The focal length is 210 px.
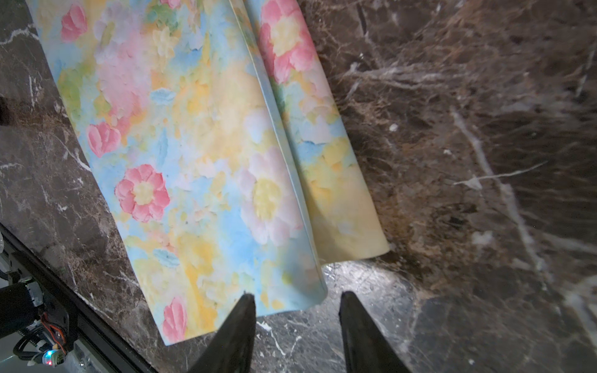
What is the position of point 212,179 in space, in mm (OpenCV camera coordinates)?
(-55, -4, 133)

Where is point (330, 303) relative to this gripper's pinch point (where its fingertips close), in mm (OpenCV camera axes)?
(22, 24, 46)

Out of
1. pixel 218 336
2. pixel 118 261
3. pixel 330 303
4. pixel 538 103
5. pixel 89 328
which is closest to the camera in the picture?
pixel 218 336

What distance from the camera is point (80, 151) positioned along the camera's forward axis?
0.816 feet

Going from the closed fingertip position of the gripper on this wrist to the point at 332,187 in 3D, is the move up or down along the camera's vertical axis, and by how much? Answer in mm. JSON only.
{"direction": "up", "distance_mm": 49}

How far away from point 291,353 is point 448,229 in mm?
136

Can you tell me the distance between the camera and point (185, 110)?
13.8 centimetres

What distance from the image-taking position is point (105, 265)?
254 millimetres

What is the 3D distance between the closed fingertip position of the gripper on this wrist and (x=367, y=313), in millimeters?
32

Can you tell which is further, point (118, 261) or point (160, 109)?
point (118, 261)

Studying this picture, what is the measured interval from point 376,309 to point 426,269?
1.51 inches

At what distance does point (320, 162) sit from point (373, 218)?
0.04 metres

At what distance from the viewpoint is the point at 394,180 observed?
11.8 centimetres

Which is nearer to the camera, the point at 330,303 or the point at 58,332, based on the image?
the point at 330,303

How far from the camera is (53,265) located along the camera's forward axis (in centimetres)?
31.5

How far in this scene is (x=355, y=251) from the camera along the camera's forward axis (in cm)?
11.4

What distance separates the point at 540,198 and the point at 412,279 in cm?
6.8

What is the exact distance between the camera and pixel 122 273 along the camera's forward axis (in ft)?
0.79

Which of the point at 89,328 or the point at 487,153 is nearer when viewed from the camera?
the point at 487,153

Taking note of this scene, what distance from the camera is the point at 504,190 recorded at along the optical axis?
3.92 inches

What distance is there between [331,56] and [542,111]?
10.3 centimetres

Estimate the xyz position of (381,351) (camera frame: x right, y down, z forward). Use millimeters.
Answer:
(25, 47, 63)

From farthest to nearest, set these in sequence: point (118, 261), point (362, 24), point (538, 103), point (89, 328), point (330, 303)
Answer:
point (89, 328)
point (118, 261)
point (330, 303)
point (362, 24)
point (538, 103)

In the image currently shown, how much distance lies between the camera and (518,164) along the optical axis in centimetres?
9.7

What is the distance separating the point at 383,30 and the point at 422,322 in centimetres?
15.4

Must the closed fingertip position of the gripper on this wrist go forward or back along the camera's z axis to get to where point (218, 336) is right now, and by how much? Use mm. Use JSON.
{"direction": "back", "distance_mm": 25}

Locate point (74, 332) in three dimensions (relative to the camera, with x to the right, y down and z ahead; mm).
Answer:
(-316, 194, 293)
